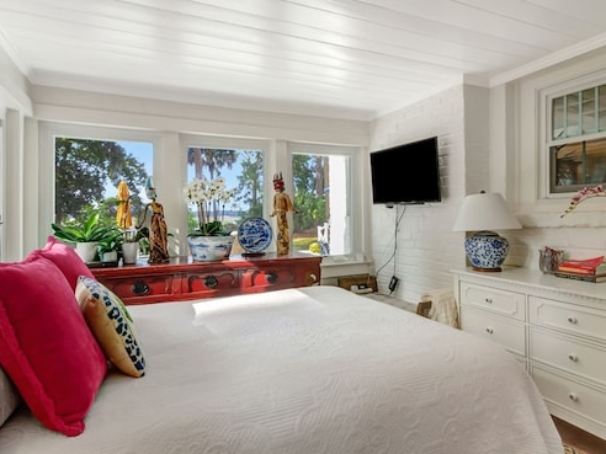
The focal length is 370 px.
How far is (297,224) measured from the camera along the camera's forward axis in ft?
11.5

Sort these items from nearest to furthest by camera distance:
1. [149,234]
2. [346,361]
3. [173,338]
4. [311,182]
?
1. [346,361]
2. [173,338]
3. [149,234]
4. [311,182]

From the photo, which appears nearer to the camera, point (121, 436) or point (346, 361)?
point (121, 436)

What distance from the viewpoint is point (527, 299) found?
2140 millimetres

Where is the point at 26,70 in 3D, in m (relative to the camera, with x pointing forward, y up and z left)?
(2.35, 1.00, 1.77)

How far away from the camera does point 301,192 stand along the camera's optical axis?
3.52m

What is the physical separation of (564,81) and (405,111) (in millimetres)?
1136

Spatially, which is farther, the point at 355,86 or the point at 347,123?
the point at 347,123

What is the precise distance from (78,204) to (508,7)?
297 cm

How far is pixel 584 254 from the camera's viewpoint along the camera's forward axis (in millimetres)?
2320

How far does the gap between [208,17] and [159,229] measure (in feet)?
4.57

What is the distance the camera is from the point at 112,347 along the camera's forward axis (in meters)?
1.07

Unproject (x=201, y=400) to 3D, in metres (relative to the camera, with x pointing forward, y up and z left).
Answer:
(0.93, -0.44, 0.26)

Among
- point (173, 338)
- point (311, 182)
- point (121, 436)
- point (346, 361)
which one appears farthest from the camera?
point (311, 182)

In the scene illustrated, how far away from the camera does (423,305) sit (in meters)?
2.74

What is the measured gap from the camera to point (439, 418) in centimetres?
105

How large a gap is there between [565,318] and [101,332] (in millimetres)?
2153

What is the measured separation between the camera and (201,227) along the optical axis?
2751 millimetres

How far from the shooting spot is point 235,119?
3149mm

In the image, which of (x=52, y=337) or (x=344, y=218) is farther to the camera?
(x=344, y=218)

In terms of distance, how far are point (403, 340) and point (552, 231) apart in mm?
1804

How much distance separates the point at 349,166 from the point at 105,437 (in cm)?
327

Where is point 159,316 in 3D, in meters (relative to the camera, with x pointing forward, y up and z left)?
(1.70, -0.41, 0.66)
